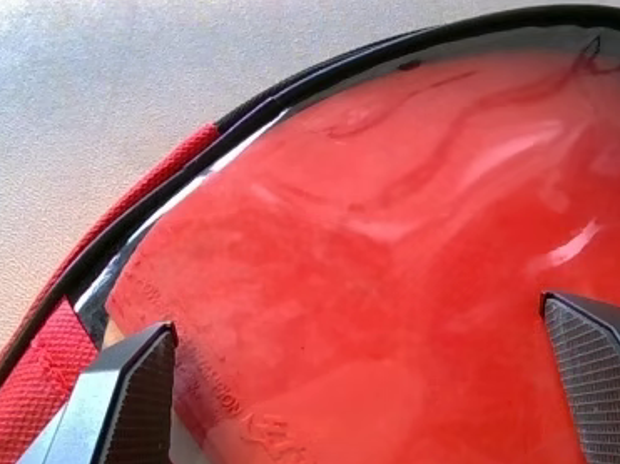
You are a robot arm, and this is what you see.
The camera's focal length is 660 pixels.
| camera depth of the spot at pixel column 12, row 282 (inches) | 6.7 |
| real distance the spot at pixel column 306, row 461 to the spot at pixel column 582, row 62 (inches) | 4.5 |
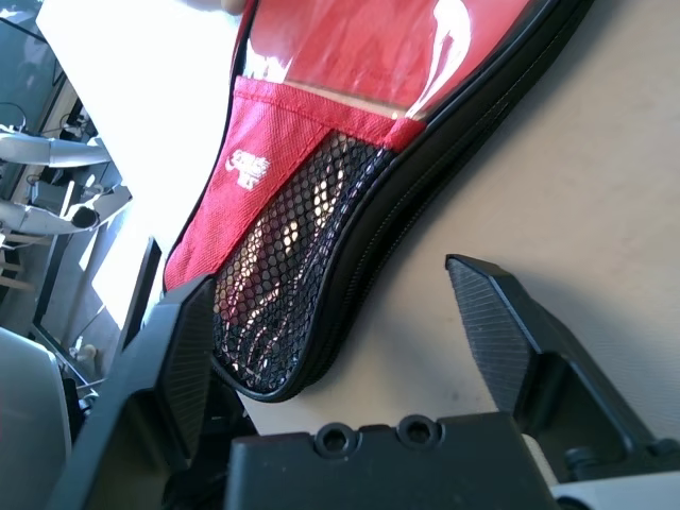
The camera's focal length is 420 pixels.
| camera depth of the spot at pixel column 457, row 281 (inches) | 4.9 |
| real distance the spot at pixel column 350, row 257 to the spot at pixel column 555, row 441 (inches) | 3.7 |
